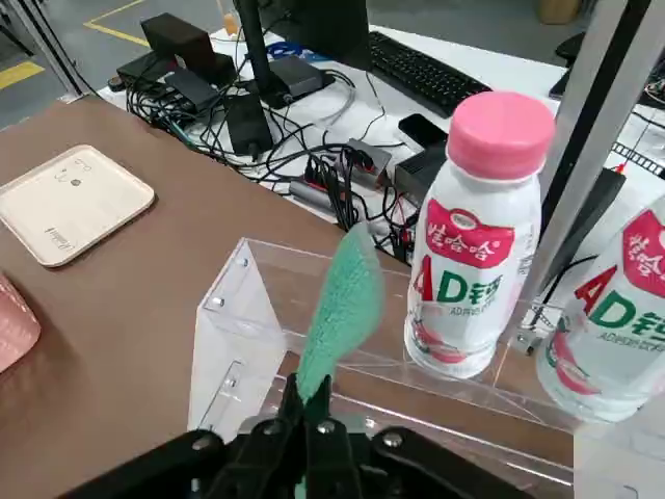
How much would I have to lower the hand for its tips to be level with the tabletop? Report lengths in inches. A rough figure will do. 13 in
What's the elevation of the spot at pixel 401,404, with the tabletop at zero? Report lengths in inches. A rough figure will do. 0 in
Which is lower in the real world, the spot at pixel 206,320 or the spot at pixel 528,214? the spot at pixel 206,320
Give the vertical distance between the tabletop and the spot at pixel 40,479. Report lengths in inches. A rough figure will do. 0 in
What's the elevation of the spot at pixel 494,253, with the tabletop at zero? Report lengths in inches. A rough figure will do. 13 in
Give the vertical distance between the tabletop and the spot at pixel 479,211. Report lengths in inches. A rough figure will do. 14 in
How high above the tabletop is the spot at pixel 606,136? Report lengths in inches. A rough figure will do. 12 in
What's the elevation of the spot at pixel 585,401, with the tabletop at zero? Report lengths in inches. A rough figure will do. 9 in
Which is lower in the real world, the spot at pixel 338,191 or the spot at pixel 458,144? the spot at pixel 338,191
